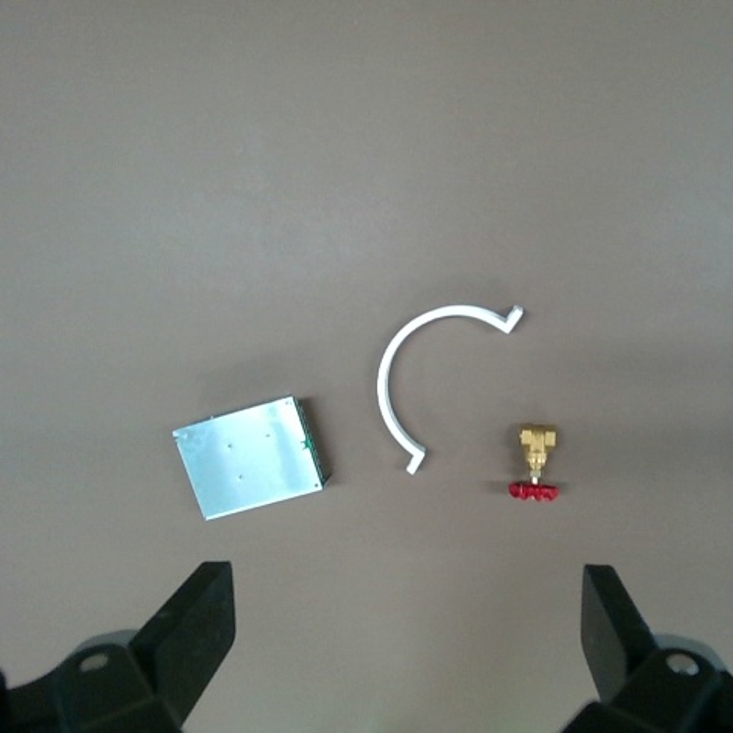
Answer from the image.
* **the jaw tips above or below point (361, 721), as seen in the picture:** above
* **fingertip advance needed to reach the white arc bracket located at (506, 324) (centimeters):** 42.1
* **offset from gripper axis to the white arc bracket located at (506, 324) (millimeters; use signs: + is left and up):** [-69, 73]
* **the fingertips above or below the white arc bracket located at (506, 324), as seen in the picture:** below
